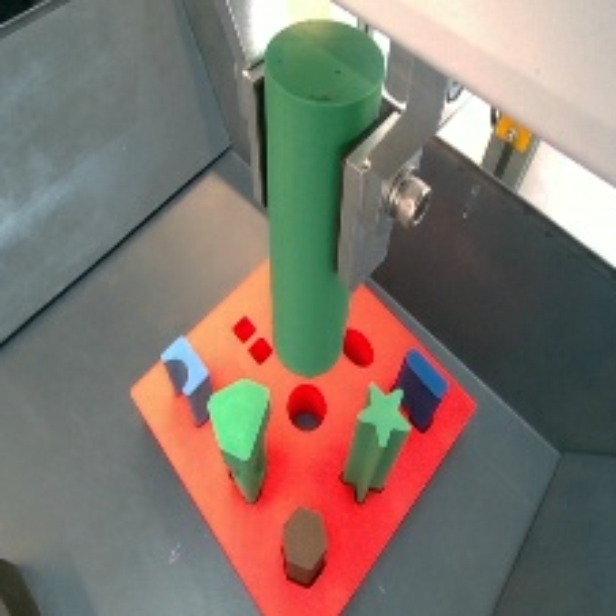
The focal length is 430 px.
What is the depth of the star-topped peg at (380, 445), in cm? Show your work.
Actual size ≈ 3.2 cm
Edges: (355, 439), (400, 450)
Size in the image = √((400 − 355)² + (450 − 439)²) = 46 px
Depth = focal length × actual size / size in the image = 430 × 3.2 / 46 = 29.9 cm
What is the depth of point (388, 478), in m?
0.365
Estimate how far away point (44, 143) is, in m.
0.485
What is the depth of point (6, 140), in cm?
46.5
